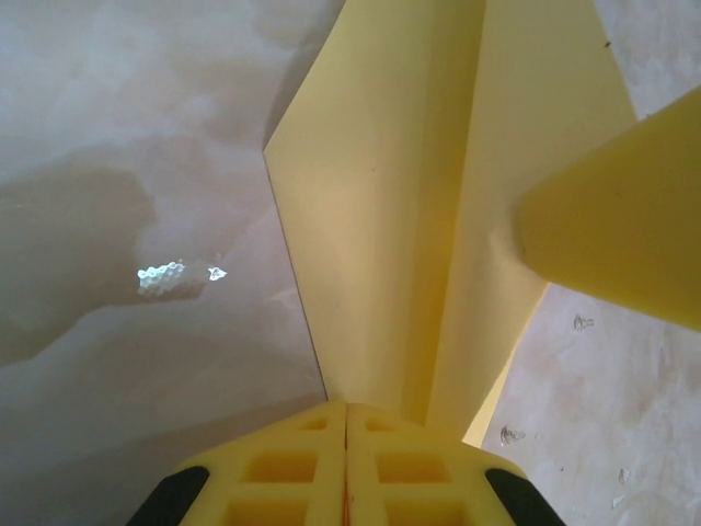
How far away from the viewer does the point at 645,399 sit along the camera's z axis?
0.184 m

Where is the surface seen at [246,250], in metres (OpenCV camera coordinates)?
(-0.019, -0.003, 0.085)

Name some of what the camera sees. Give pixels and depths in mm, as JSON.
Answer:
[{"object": "paper plane", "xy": [383, 219], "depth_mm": 103}]

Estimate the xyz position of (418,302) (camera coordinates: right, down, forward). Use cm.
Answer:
(1.9, 0.9, 10.9)

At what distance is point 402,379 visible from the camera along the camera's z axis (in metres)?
0.105

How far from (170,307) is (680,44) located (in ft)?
0.873

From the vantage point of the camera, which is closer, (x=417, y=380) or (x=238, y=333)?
(x=238, y=333)

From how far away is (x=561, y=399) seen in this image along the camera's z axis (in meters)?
0.147

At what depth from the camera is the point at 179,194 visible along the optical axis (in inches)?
3.08

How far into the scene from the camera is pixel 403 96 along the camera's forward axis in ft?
0.351

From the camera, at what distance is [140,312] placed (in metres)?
0.074

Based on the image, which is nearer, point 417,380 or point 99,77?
point 99,77

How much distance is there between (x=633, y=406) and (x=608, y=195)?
165mm

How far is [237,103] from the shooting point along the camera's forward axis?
84mm

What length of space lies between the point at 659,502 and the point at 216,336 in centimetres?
21.8

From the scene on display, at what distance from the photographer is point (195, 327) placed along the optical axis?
80 millimetres

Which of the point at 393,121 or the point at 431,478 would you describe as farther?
the point at 393,121

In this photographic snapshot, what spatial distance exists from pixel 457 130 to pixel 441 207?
0.023 m
